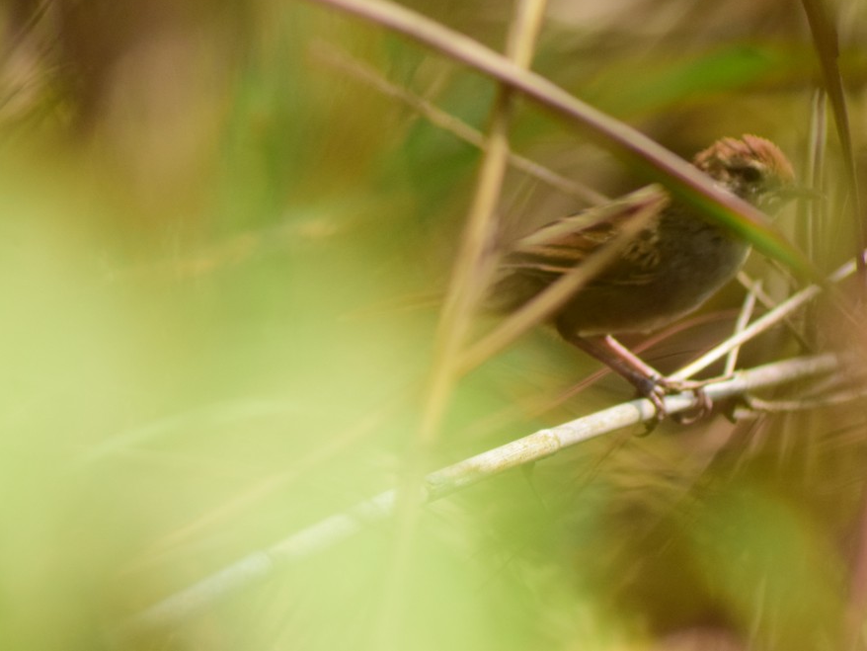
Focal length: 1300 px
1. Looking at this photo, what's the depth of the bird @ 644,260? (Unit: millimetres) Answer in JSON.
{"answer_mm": 369}
